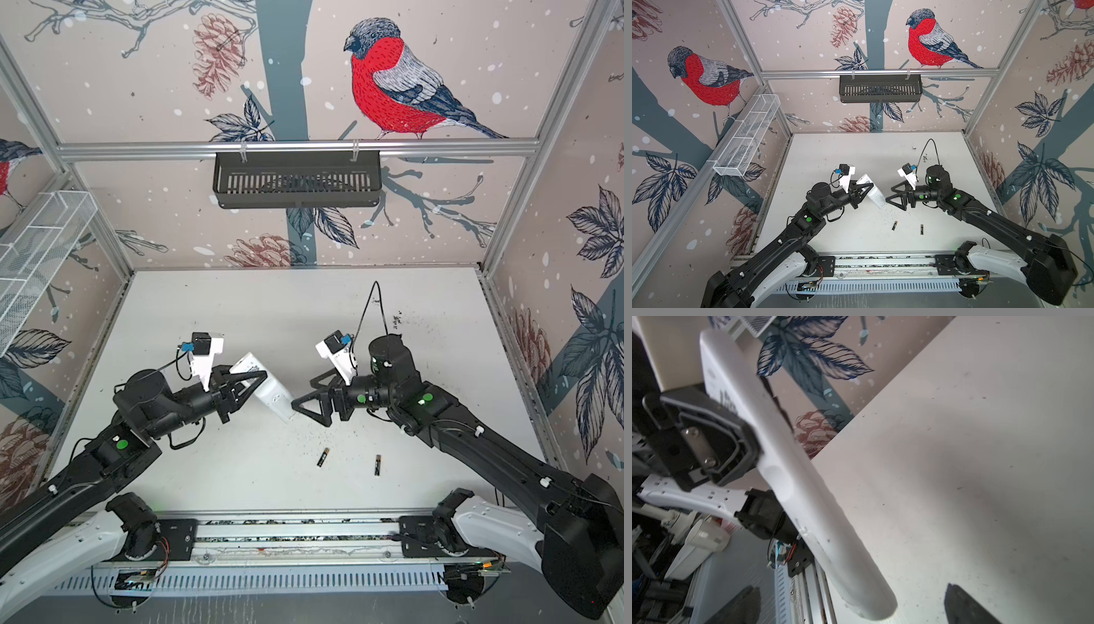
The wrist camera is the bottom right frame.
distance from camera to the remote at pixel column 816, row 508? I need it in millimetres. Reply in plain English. The remote at pixel column 816, row 508 appears at a camera distance of 107 millimetres.
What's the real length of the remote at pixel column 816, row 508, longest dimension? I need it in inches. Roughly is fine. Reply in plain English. The actual length of the remote at pixel column 816, row 508 is close to 7 inches.
